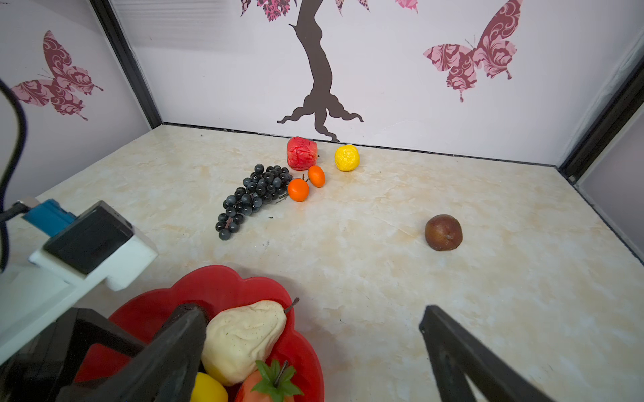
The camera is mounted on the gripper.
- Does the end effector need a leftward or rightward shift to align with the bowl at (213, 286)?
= left
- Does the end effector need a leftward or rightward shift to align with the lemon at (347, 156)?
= right
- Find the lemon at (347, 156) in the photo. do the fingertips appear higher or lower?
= lower
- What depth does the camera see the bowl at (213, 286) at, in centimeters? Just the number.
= 28.8
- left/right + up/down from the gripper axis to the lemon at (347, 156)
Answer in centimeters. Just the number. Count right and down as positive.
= [7.0, 6.5]
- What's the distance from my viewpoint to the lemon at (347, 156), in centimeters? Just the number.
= 49.3
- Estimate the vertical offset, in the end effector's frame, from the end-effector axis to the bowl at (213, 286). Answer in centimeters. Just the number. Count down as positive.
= 14.1
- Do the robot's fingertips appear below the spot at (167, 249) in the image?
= yes
